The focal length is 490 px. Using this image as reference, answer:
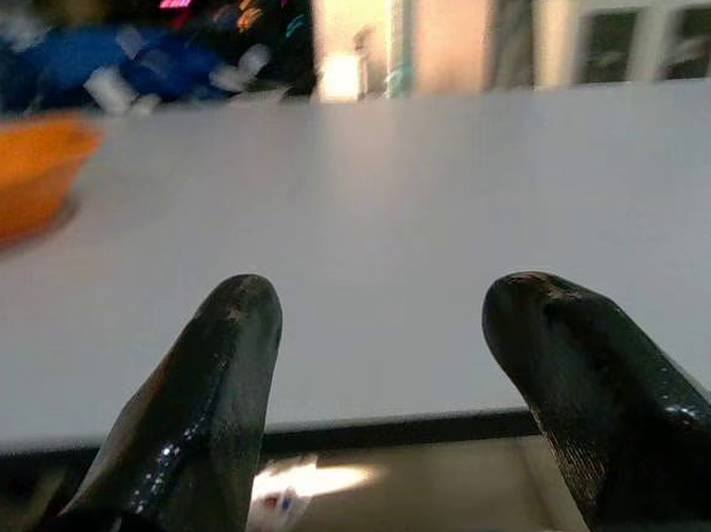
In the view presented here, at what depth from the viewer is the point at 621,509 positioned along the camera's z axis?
0.065m

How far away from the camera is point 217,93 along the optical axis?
0.889m

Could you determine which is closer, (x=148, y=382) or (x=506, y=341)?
(x=148, y=382)

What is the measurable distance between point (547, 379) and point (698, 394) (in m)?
0.023

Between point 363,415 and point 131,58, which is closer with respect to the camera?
point 363,415

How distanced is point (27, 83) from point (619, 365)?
3.401 feet

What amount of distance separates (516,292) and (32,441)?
181mm

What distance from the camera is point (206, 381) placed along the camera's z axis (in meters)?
0.064

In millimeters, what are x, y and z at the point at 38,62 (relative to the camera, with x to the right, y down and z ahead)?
(-536, -345, 820)

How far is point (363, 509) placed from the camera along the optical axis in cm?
86.1

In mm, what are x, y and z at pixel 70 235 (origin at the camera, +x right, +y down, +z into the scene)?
(-194, -21, 333)

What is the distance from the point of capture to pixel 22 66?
0.832 meters

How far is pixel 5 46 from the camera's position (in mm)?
844

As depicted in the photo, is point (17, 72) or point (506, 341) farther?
point (17, 72)

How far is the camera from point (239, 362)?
7.3 centimetres

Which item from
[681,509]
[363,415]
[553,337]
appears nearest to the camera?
[681,509]

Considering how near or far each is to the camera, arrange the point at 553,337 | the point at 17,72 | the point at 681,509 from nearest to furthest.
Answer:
the point at 681,509, the point at 553,337, the point at 17,72

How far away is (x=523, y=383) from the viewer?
93mm

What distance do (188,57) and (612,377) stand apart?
967 mm

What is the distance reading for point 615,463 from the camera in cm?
6.5

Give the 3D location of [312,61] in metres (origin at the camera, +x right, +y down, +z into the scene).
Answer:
(-0.094, -0.451, 1.071)

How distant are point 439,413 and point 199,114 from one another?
2.087ft
